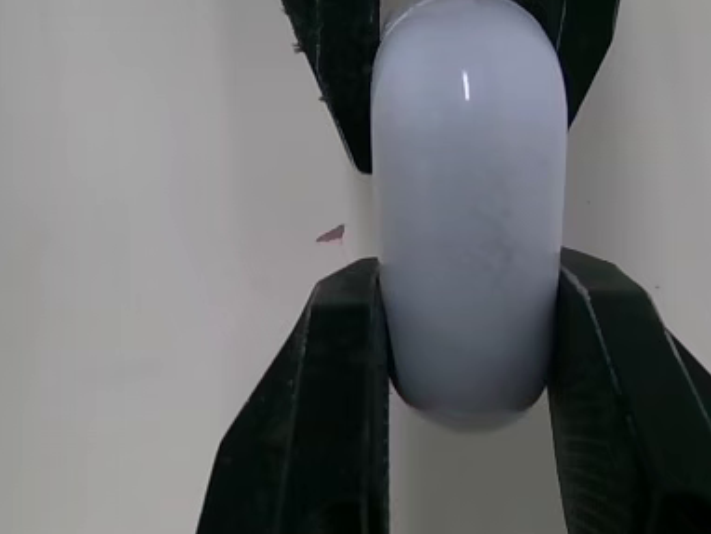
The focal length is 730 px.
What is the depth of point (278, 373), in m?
0.070
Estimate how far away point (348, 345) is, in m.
0.070
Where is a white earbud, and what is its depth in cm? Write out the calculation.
Position in the image: (469, 106)
Opposite edges: (378, 206), (563, 206)
Size in the image = 563 - 378 = 185 px
Actual size ≈ 2.0 cm
Distance = focal length · actual size / size in the image = 730 · 2.0 / 185 = 7.9 cm
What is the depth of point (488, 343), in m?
0.079
